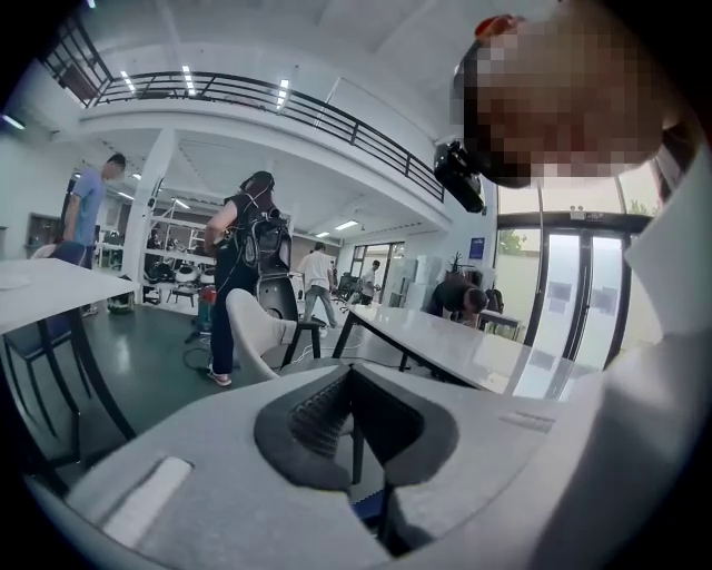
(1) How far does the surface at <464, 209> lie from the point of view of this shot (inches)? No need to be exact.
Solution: 127 inches from the camera.
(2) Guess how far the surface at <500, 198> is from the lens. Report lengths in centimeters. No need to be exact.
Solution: It's about 268 centimeters away.
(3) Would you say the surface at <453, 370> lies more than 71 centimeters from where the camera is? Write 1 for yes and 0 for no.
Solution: 0
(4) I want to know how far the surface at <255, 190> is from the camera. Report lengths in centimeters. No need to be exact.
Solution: Depth: 88 centimeters.
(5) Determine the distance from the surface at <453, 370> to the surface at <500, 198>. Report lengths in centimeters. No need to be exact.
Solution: Roughly 425 centimeters in a straight line.
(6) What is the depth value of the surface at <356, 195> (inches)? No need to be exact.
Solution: Maybe 134 inches.
